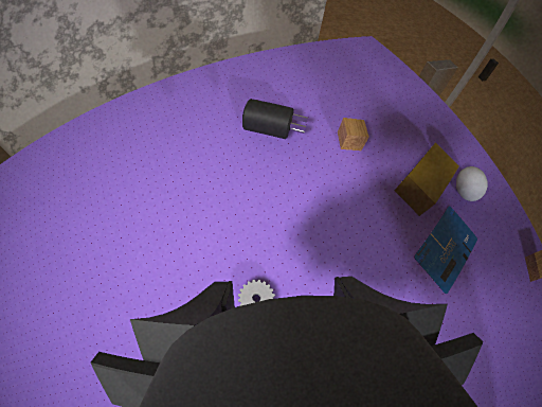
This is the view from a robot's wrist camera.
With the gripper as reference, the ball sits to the right.
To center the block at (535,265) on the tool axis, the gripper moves 33 centimetres right and 6 centimetres down.
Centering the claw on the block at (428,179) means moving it 15 centimetres right and 4 centimetres up.
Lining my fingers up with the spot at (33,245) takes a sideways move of 25 centimetres left.
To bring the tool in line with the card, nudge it right.
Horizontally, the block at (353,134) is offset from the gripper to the right.
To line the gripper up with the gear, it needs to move 2 centimetres left.
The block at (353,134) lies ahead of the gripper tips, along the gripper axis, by 16 centimetres.
